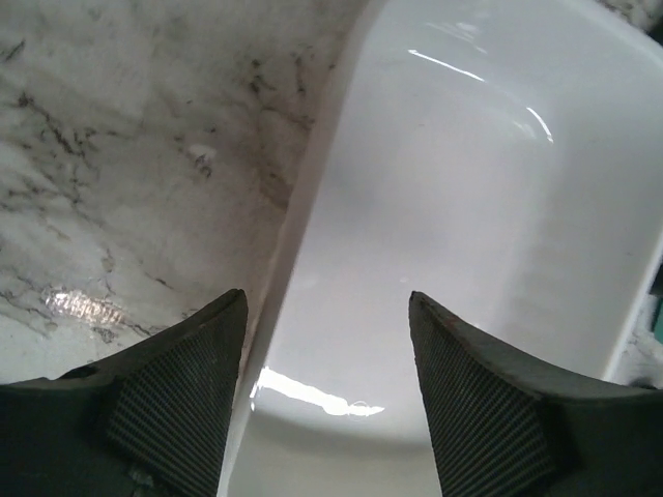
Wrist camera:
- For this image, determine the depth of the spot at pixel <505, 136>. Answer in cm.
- The spot at pixel <505, 136> sits about 21.7 cm away.
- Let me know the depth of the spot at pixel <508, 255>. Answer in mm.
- Roughly 232 mm.
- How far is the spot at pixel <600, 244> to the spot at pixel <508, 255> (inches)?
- Around 2.7 in.
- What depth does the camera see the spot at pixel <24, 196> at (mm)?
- 163 mm.
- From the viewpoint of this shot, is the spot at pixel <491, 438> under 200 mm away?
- yes
